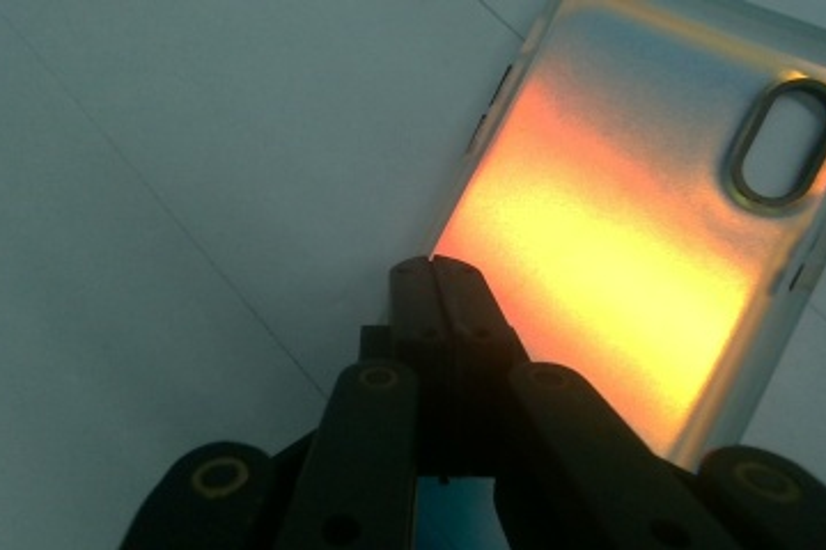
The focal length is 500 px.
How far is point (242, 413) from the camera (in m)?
0.117
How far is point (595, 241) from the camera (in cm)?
11.3
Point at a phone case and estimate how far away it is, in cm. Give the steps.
Position in the image: (650, 257)
Opposite edges: (487, 114), (816, 276)
Apparent size = sqrt((816 - 487)^2 + (276 - 114)^2) = 367 px
True size ≈ 8.0 cm
Depth = focal length * true size / apparent size = 500 * 8.0 / 367 = 10.9 cm
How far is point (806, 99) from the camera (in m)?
0.112
